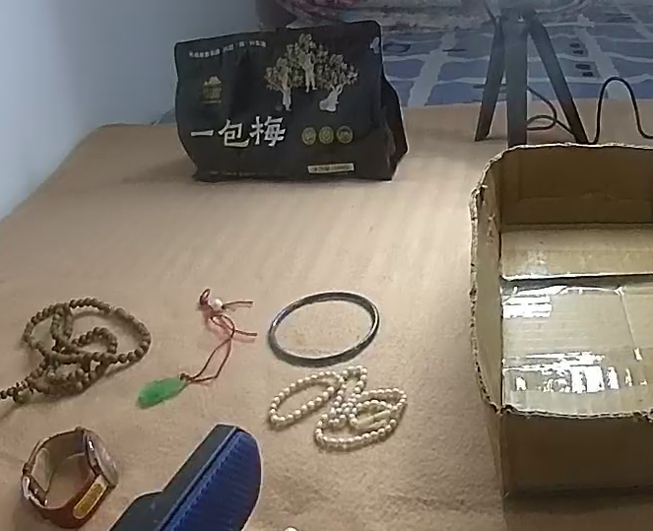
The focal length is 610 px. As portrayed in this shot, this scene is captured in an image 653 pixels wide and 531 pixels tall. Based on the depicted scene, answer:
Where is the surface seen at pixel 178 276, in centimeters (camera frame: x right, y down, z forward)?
(-12.1, 0.9, 48.1)

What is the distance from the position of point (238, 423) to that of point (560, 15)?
1.194 m

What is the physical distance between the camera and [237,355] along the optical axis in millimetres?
380

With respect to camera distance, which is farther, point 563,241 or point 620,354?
point 563,241

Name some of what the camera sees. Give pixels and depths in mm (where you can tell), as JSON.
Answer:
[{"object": "pearl strand", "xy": [343, 406]}, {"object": "black bangle", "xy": [324, 325]}, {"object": "brown watch", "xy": [68, 475], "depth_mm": 318}, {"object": "wooden bead necklace", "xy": [76, 347]}]

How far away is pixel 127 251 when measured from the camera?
536 mm

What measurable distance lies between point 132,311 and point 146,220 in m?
0.161

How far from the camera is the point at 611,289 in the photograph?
35.2 centimetres

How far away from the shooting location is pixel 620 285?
35.2cm

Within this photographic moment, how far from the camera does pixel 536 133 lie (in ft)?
2.029

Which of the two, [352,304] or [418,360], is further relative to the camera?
[352,304]

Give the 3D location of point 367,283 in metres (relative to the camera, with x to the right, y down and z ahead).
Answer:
(0.029, 0.012, 0.422)

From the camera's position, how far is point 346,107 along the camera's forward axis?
0.554 meters

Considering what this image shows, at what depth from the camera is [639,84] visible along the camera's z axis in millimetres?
769

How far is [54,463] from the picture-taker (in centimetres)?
32.3

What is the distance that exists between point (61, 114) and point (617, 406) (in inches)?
30.99

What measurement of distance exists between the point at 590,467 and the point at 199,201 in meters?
0.471

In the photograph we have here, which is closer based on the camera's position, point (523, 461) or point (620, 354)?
point (523, 461)
